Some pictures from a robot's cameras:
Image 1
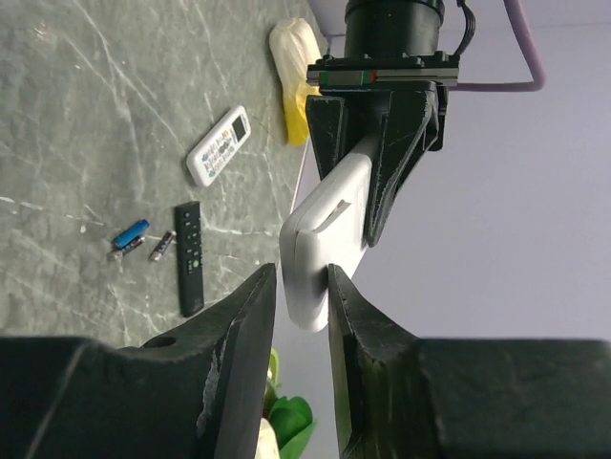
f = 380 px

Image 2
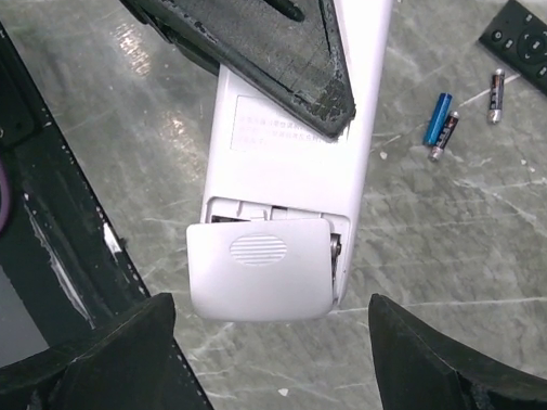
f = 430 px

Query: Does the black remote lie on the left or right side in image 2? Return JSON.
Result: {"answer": "right"}
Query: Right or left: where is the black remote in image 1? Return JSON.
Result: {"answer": "left"}
